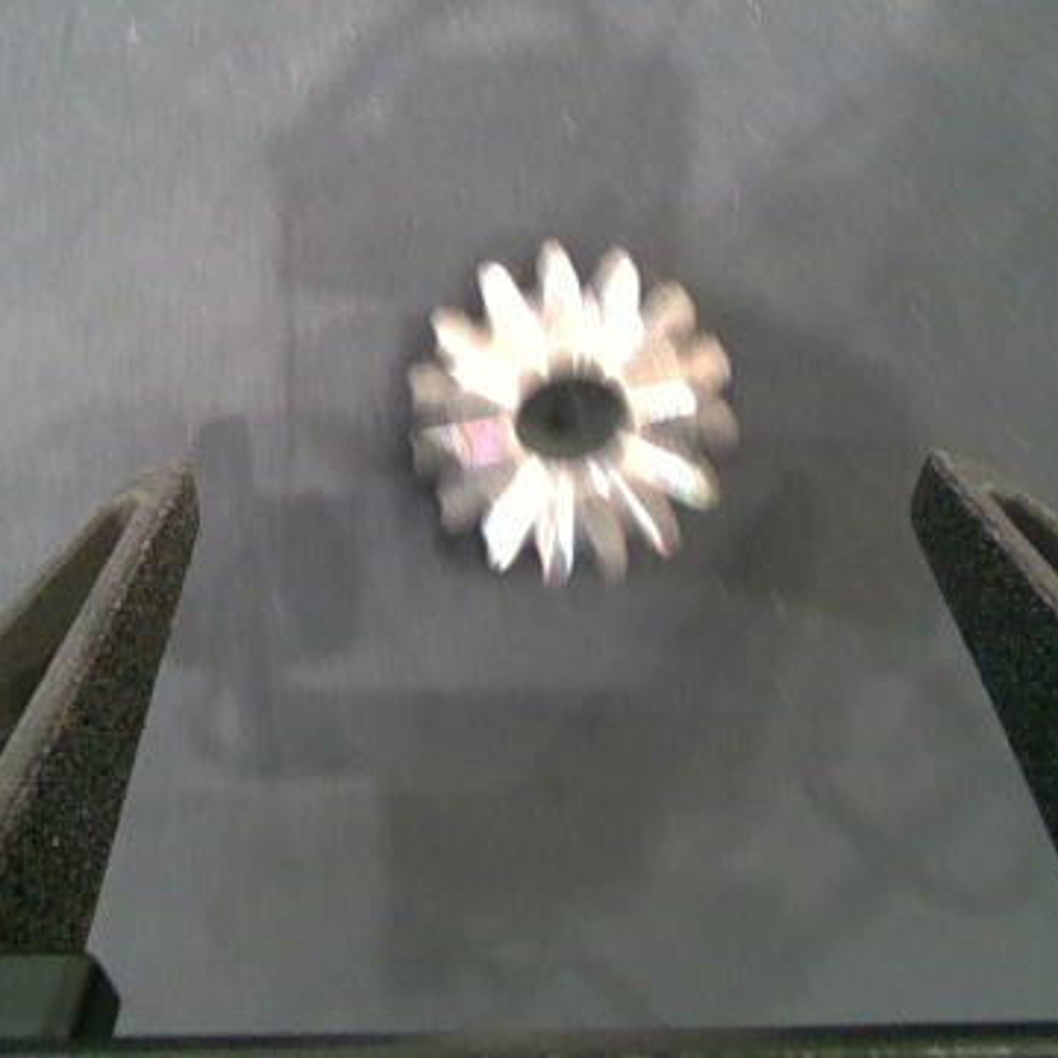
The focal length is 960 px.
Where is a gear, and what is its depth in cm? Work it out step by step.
Location: (571, 415)
Endpoints: (417, 426), (721, 396)
Size in pixels = sqrt((721 - 417)**2 + (426 - 396)**2) = 305 px
Physical size ~ 4.0 cm
Distance = focal length * physical size / size in pixels = 960 * 4.0 / 305 = 12.6 cm
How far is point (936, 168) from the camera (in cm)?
13.2
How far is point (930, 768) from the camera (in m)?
0.17
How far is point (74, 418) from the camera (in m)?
0.15
